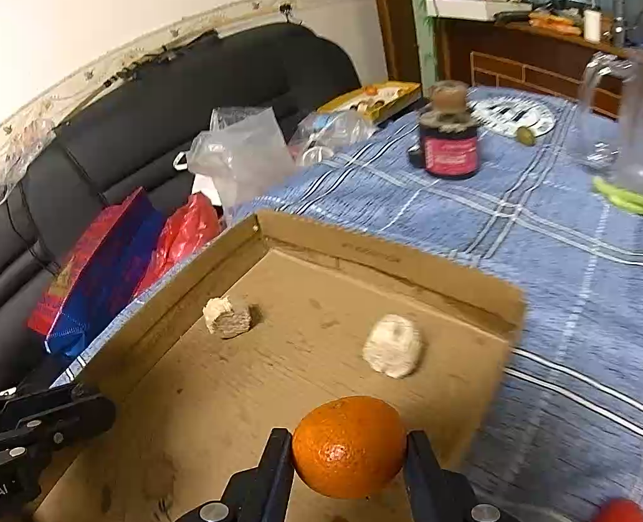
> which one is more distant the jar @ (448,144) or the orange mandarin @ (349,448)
Between the jar @ (448,144) and the orange mandarin @ (349,448), the more distant from the lens is the jar.
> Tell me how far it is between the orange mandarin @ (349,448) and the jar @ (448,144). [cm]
The segment joining the orange mandarin @ (349,448) and the jar @ (448,144) has a length of 29.4cm.
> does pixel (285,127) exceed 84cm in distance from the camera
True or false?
True.
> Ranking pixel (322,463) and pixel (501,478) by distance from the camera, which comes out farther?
Comparing pixel (501,478) and pixel (322,463), the more distant object is pixel (501,478).
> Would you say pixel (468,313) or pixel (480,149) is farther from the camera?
Given pixel (468,313) and pixel (480,149), the farther one from the lens is pixel (480,149).
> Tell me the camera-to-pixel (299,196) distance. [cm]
Measured from the camera, pixel (299,196) is 34.8cm away.
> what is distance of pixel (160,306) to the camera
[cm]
The camera is separated from pixel (160,306) by 24.4cm.
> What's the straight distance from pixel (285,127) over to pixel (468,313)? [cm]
A string stretched from pixel (285,127) to pixel (468,313) would measure 97.6cm.
